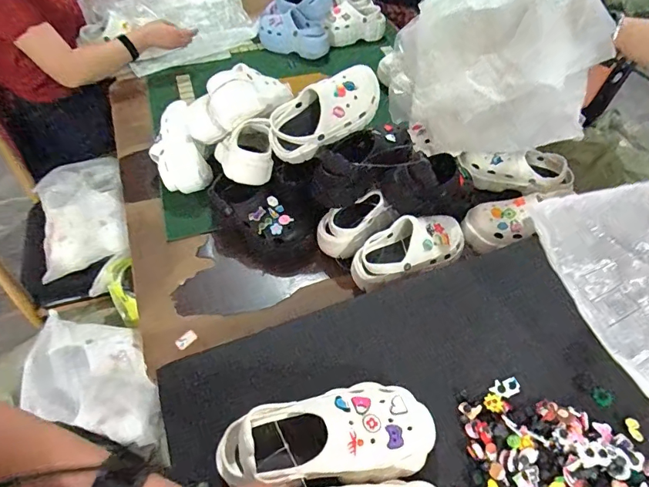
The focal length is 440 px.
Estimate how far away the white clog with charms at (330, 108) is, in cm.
87.6
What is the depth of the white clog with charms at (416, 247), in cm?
86.3
